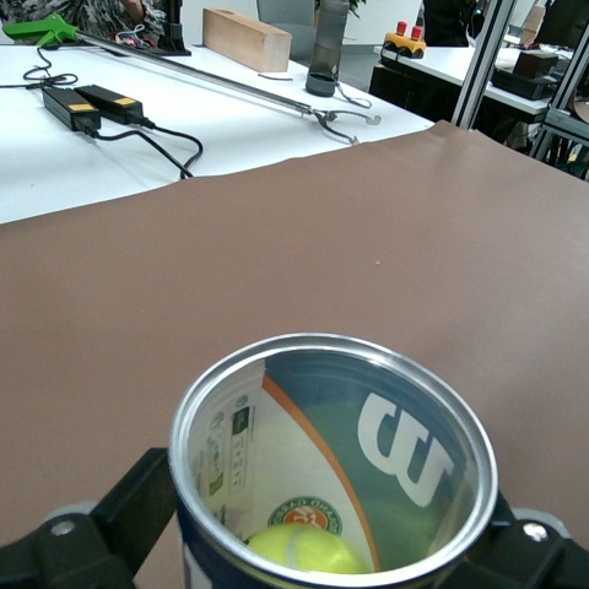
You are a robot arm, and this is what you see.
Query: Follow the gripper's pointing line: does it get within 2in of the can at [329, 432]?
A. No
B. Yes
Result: B
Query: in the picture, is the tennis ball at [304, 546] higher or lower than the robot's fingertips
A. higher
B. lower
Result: B
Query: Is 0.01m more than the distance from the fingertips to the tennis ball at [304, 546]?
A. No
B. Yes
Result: A
